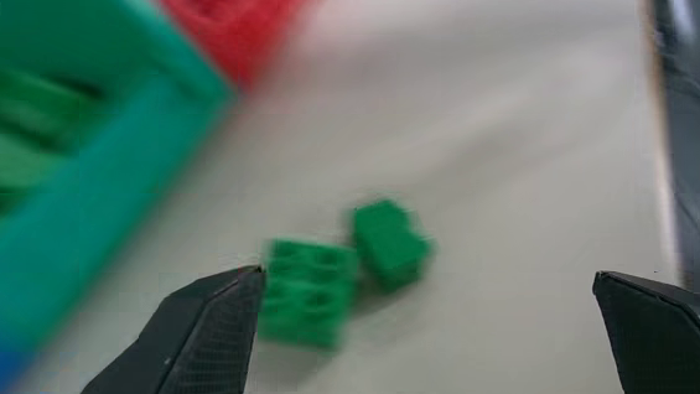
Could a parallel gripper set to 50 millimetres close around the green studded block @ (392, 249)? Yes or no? Yes
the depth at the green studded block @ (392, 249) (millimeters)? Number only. 178
